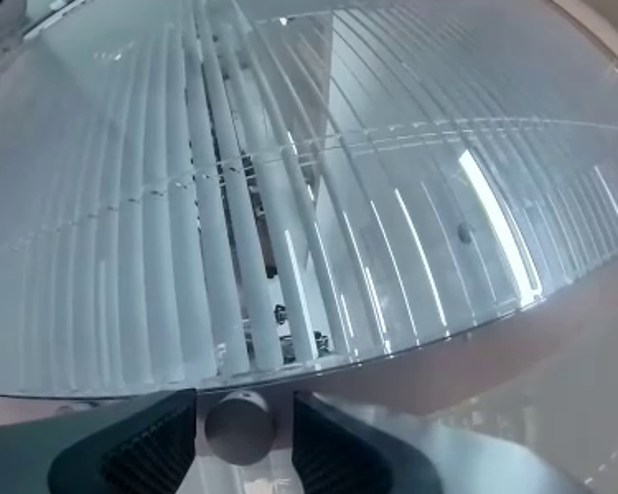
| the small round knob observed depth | 0.080 meters. |
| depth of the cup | Not in the image. |
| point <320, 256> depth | 0.154 meters. |
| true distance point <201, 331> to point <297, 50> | 0.290 meters. |
